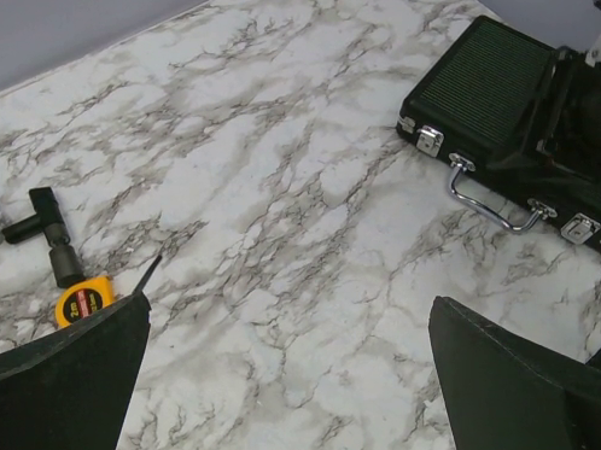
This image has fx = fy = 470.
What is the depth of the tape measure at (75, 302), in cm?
44.8
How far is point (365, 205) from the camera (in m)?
0.565
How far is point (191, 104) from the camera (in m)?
0.627
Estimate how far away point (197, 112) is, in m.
0.620
